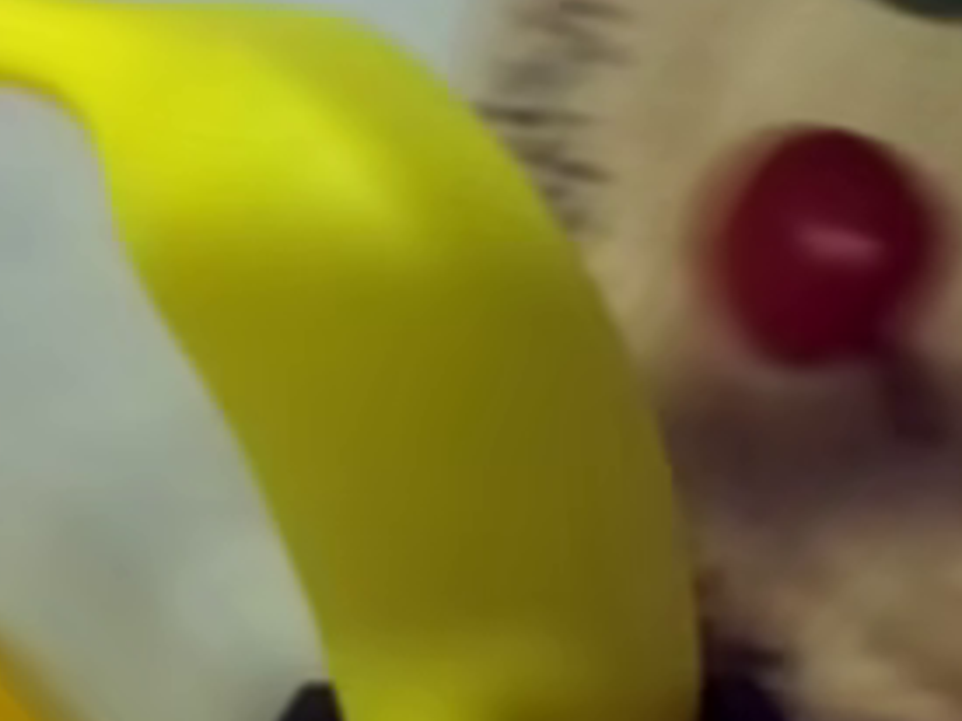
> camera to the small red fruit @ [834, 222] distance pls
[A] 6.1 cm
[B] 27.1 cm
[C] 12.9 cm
[B] 27.1 cm
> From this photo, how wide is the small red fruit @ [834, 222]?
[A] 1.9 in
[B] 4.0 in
[A] 1.9 in
